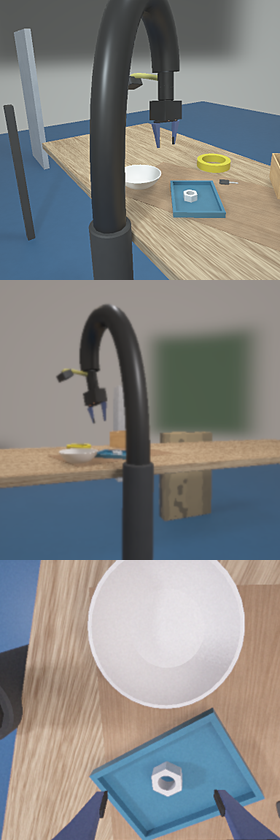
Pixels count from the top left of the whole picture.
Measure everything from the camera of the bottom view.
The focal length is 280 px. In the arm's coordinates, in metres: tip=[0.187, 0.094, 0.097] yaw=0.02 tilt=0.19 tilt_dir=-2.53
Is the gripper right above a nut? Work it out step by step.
Nut: at (165, 785)
Where the gripper would land: (175, 715)
Gap right in the image ≈ -0.008 m
Gap up in the image ≈ -0.084 m
Image right, in the arm's axes = (cos(yaw), sin(yaw)) = (cos(0.02), sin(0.02)) = (1.000, 0.020)
Image up, in the arm's axes = (-sin(yaw), cos(yaw)) = (-0.020, 1.000)
Move = gap right × image right + gap up × image up = -0.008 × (1.000, 0.020) + (-0.084) × (-0.020, 1.000) = (-0.006, -0.084) m
Target = tip + move = (0.187, 0.094) + (-0.006, -0.084) = (0.181, 0.010) m
Distance to move = √((-0.006)² + (-0.084)²) = 0.084 m
Lined up (within 0.02 m)? 0.084 ≥ 0.02, so no
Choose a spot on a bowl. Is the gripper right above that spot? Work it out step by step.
Bowl: at (166, 629)
Where the gripper would land: (175, 715)
Gap right in the image ≈ -0.010 m
Gap up in the image ≈ 0.085 m
Image right, in the arm's axes = (cos(yaw), sin(yaw)) = (cos(0.02), sin(0.02)) = (1.000, 0.020)
Image up, in the arm's axes = (-sin(yaw), cos(yaw)) = (-0.020, 1.000)
Move = gap right × image right + gap up × image up = -0.010 × (1.000, 0.020) + 0.085 × (-0.020, 1.000) = (-0.012, 0.085) m
Target = tip + move = (0.187, 0.094) + (-0.012, 0.085) = (0.175, 0.179) m
Distance to move = √((-0.012)² + 0.085²) = 0.086 m
Lined up (within 0.02 m)? 0.086 ≥ 0.02, so no
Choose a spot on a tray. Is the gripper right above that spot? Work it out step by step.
Tray: at (200, 776)
Where the gripper would land: (175, 715)
Gap right in the image ≈ 0.032 m
Gap up in the image ≈ -0.074 m
Image right, in the arm's axes = (cos(yaw), sin(yaw)) = (cos(0.02), sin(0.02)) = (1.000, 0.020)
Image up, in the arm's axes = (-sin(yaw), cos(yaw)) = (-0.020, 1.000)
Move = gap right × image right + gap up × image up = 0.032 × (1.000, 0.020) + (-0.074) × (-0.020, 1.000) = (0.033, -0.073) m
Target = tip + move = (0.187, 0.094) + (0.033, -0.073) = (0.220, 0.021) m
Distance to move = √(0.033² + (-0.073)²) = 0.080 m
Lined up (within 0.02 m)? 0.080 ≥ 0.02, so no
